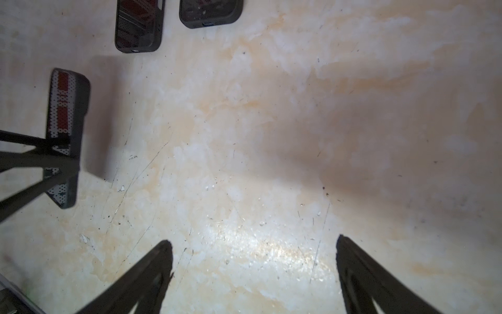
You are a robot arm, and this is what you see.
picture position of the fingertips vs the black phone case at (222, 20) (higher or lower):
lower
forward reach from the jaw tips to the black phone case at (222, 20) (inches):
6
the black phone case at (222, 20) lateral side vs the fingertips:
left
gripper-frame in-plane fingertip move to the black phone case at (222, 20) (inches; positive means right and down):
(-1, -5)
